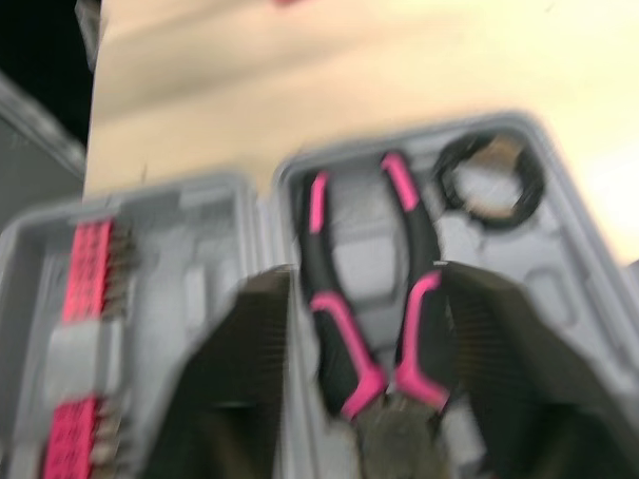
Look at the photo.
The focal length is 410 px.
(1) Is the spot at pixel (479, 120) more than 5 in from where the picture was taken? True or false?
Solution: true
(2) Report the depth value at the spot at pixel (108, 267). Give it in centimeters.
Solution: About 17.9 cm.
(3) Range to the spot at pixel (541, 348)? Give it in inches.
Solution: It's about 2.5 in away.
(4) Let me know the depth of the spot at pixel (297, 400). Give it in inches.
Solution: The depth is 5.8 in.
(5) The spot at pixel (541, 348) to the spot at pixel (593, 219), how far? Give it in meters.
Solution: 0.120 m
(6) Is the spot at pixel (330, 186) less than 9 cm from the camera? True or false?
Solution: false
